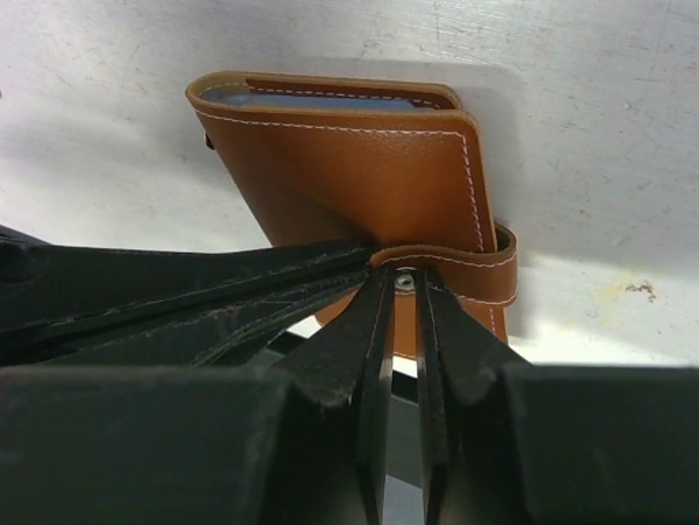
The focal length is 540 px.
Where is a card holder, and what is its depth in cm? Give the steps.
Pixel: (371, 161)
Endpoints: (186, 94), (492, 220)
Apparent size = sqrt((492 - 186)**2 + (220 - 94)**2) = 331 px
Real size ~ 8.1 cm
Depth = focal length * real size / apparent size = 540 * 8.1 / 331 = 13.2 cm
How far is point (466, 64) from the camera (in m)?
0.11
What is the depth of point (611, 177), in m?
0.12
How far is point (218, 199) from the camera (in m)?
0.19
